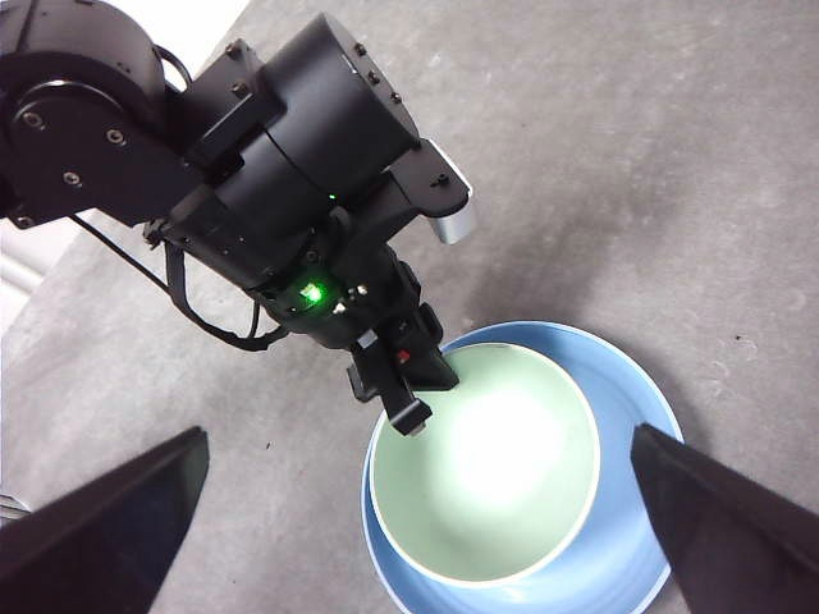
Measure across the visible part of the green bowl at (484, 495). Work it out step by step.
True size ≈ 13.3 cm
Opposite edges: (398, 553), (576, 385)
Size in pixels = √((576 - 398)² + (553 - 385)²) = 245 px
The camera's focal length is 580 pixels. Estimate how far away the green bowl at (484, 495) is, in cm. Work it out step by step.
Distance from the camera = focal length · true size / size in pixels = 580 · 13.3 / 245 = 31.5 cm
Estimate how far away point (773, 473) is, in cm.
30.9
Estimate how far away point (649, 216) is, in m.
0.416
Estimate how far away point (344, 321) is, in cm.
29.1
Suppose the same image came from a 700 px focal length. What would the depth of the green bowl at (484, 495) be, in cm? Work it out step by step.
Distance from the camera = focal length · true size / size in pixels = 700 · 13.3 / 245 = 38.0 cm
